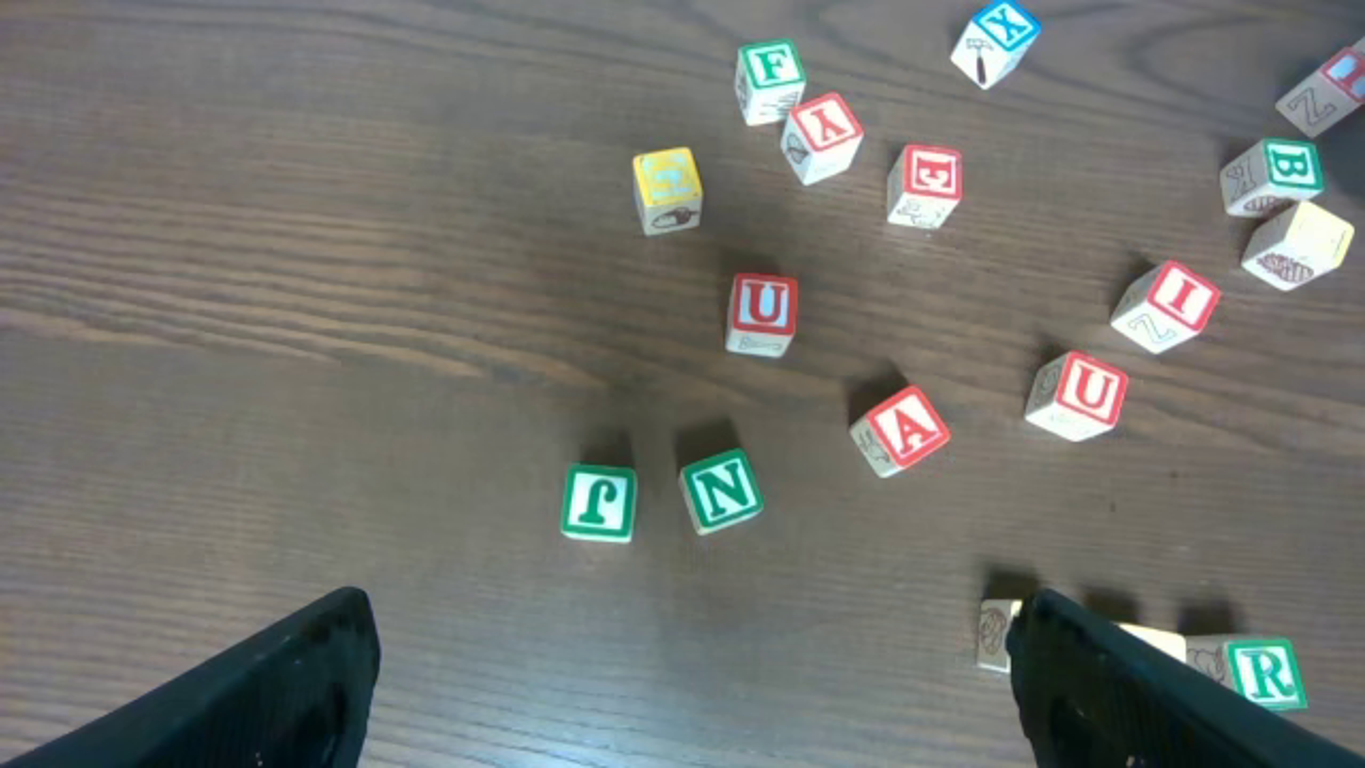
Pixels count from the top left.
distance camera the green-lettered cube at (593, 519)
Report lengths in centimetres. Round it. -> 30 centimetres
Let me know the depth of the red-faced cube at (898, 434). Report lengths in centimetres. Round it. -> 32 centimetres
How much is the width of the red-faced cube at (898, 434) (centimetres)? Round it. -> 4 centimetres
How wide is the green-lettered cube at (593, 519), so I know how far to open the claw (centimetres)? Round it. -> 3 centimetres
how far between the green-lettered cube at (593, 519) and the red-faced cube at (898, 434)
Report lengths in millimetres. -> 142 millimetres
